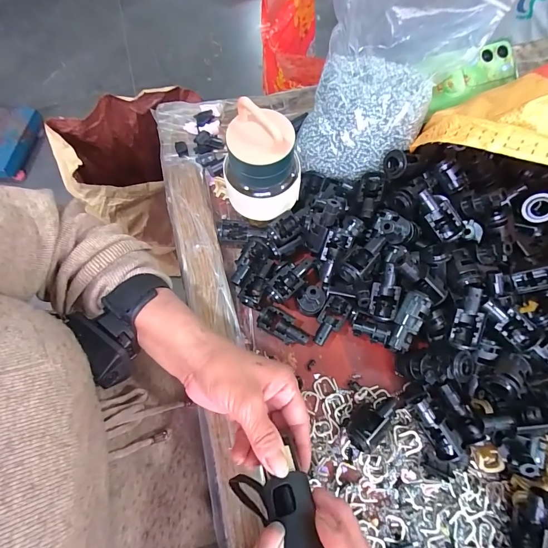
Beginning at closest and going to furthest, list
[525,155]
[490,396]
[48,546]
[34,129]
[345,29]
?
1. [48,546]
2. [525,155]
3. [490,396]
4. [345,29]
5. [34,129]

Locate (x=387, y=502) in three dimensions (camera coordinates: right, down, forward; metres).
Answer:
(0.099, 0.200, 0.278)

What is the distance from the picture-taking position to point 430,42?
301 millimetres

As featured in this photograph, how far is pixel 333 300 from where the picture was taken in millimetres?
327

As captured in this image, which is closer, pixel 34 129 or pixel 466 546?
pixel 466 546

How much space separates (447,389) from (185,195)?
33.2 centimetres

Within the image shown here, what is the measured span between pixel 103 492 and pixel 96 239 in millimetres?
190

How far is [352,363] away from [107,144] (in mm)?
687

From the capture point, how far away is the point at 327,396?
30.9 centimetres

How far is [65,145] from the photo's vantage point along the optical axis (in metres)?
0.609

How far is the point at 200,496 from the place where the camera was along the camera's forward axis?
0.288m

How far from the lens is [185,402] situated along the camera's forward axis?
12.29 inches

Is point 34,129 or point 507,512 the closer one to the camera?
point 507,512

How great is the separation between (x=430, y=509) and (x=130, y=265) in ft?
1.080

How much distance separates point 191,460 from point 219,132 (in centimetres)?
35.6

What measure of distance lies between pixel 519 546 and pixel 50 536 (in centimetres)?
34.6

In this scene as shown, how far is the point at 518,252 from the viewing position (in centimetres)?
31.8

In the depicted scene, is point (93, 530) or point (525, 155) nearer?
point (93, 530)

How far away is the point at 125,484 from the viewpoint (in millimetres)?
237

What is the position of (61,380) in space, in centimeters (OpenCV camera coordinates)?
(-13.1, 6.6, 19.7)

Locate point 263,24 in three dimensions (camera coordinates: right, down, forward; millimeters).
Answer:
(-18, -435, 556)

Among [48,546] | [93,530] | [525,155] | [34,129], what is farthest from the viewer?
[34,129]

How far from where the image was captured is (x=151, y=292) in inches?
10.46
